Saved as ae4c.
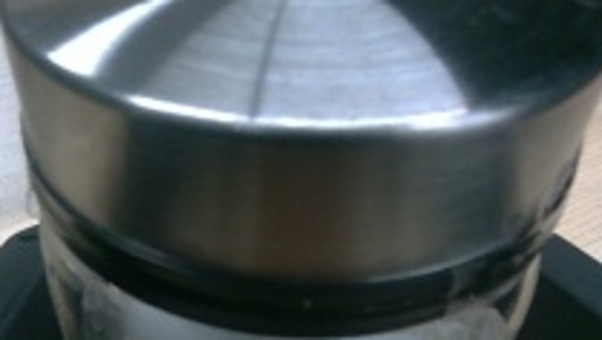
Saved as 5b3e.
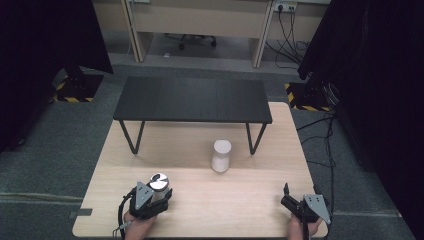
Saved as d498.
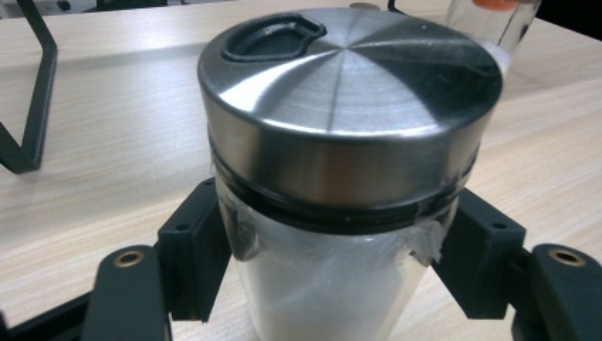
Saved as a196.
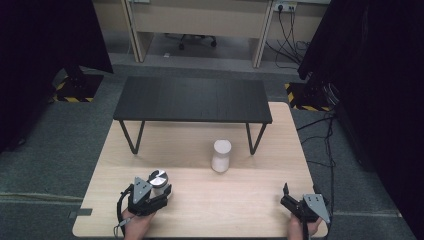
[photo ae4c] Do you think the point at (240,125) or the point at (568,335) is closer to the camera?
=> The point at (240,125).
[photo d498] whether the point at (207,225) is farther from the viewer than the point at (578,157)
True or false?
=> false
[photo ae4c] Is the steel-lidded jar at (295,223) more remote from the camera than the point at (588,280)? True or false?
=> false
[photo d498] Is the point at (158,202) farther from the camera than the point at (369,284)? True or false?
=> true
